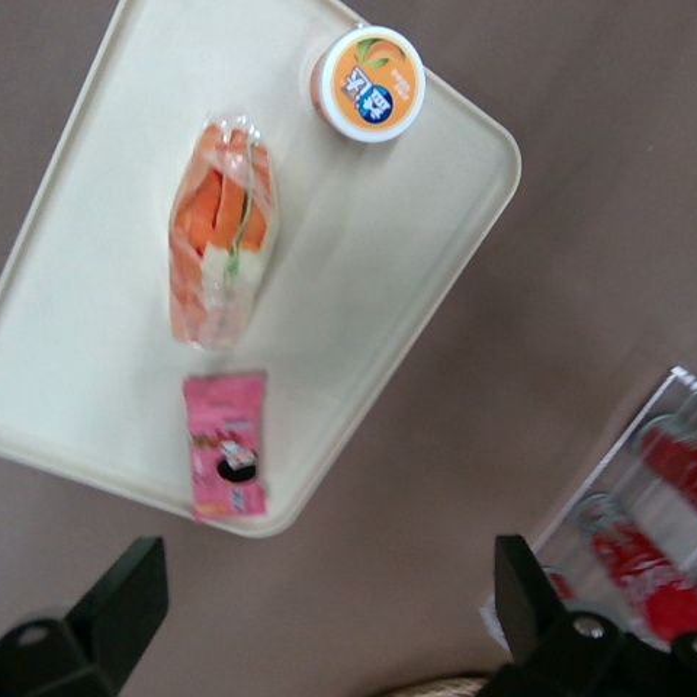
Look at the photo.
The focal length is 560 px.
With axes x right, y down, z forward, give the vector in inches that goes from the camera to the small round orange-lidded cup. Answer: (0.0, -5.4, 11.0)
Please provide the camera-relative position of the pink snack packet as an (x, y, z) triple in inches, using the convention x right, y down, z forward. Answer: (-4.1, 1.5, 15.8)
